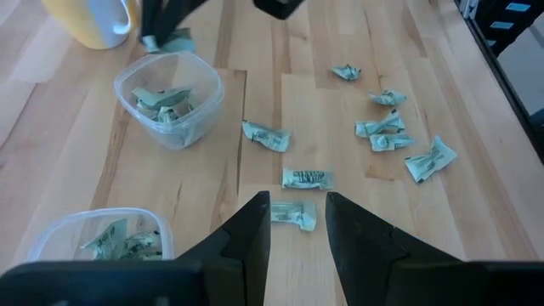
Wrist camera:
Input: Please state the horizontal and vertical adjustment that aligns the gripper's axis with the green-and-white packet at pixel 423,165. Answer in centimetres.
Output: Aligning the claw with the green-and-white packet at pixel 423,165 in gripper coordinates takes 15.2 cm to the right and 5.6 cm down.
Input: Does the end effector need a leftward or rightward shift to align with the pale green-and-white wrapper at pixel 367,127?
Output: Right, as far as I can tell.
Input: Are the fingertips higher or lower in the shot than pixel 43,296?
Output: The fingertips are higher in the shot.
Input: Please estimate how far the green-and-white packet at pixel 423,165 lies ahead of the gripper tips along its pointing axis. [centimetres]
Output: 18.1 cm forward.
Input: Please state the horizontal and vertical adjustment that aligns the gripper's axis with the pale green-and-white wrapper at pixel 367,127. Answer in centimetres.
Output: You'd move 9.5 cm to the right and 2.2 cm down.
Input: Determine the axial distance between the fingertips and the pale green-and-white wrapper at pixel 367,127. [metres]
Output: 0.209 m more.
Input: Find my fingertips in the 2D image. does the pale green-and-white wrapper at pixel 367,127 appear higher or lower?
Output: The pale green-and-white wrapper at pixel 367,127 is higher in the 2D image.
